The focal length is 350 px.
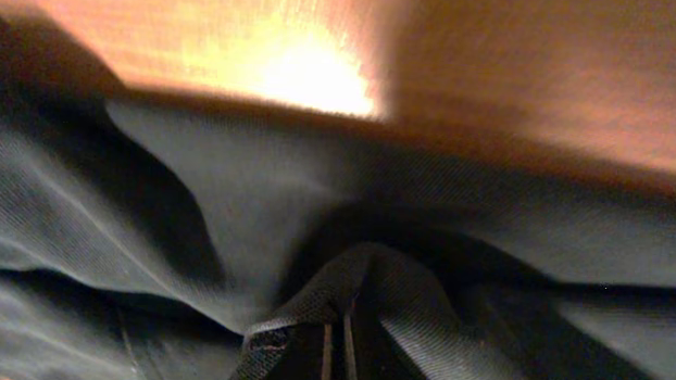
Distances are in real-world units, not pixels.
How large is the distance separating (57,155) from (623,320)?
17.7cm

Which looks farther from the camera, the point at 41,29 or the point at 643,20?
the point at 41,29

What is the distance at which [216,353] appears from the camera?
0.465ft

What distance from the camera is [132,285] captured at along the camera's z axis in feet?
0.441

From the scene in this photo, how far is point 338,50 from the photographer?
0.090 metres

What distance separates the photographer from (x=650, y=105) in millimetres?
77

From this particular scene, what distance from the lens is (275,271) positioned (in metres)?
0.122

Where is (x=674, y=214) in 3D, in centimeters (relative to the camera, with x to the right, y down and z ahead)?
(8.3, 0.6, 8.7)

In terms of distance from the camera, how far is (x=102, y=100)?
0.109m

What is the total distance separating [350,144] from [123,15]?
0.077m

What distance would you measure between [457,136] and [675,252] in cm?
6.3

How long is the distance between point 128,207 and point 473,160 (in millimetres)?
106

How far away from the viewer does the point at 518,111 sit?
0.278 ft

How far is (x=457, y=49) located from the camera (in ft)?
0.273

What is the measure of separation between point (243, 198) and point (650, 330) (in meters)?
0.126

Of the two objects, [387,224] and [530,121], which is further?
[387,224]

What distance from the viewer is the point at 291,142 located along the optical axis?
99mm

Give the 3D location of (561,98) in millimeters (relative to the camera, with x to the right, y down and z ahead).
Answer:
(52, -21, 81)

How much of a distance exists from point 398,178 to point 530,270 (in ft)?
0.159

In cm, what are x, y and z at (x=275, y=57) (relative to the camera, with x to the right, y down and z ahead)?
(-1.7, -3.6, 9.5)
